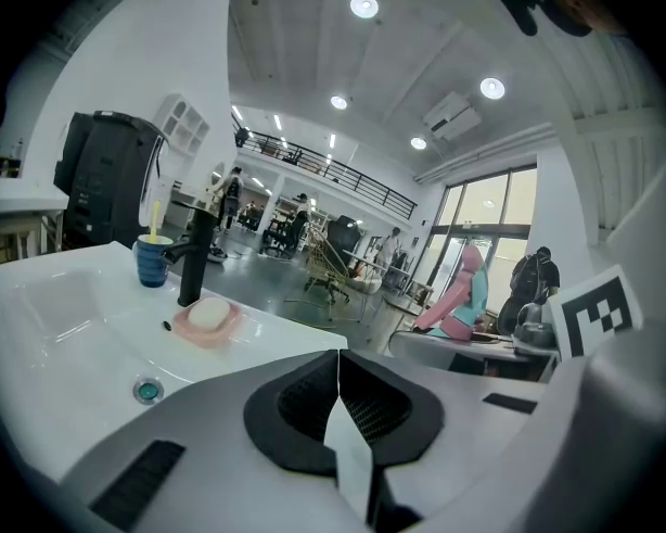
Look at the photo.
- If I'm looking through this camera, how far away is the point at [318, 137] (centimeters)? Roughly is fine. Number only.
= 496
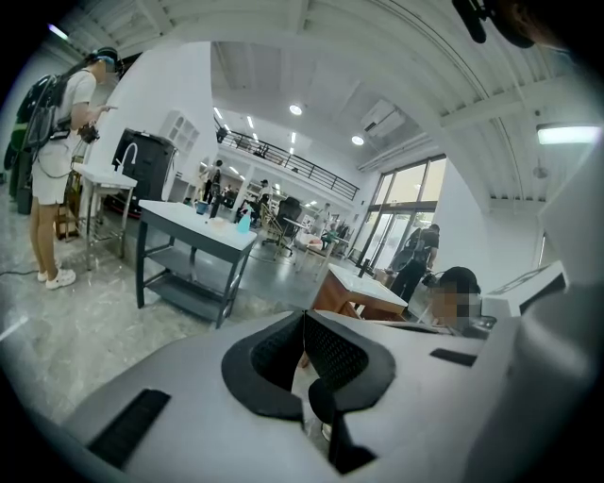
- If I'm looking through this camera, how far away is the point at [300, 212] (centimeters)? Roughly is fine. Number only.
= 308
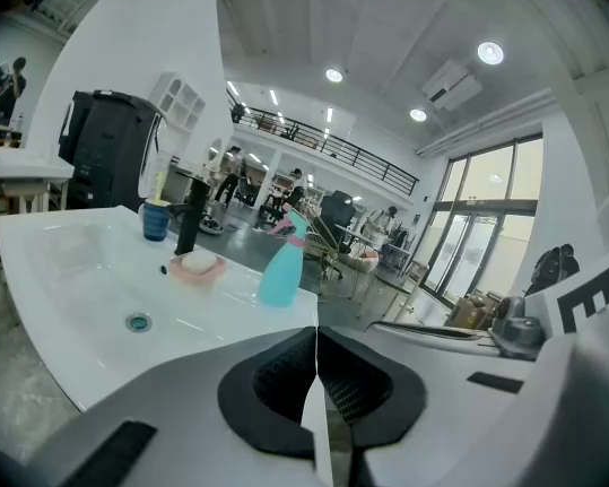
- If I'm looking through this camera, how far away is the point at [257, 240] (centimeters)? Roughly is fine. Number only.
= 254
